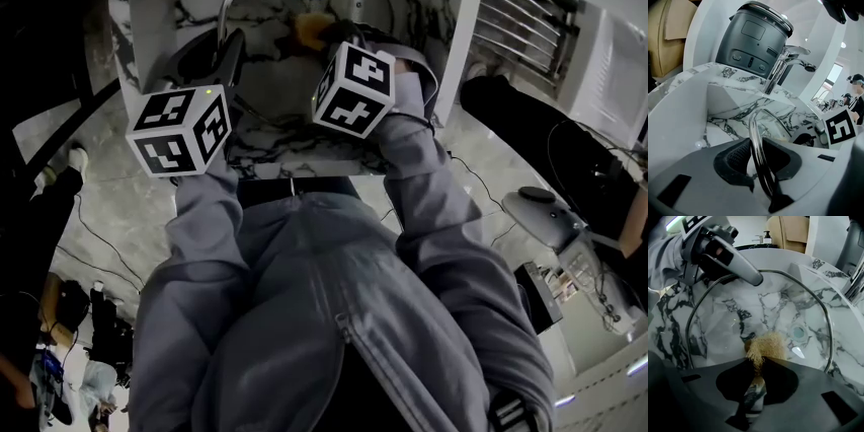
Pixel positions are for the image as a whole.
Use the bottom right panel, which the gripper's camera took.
range to the round drain near x=797, y=333	162 mm.
pixel x=754, y=336–pixel x=787, y=355 distance	100 mm.
camera depth of pixel x=787, y=355	136 mm.
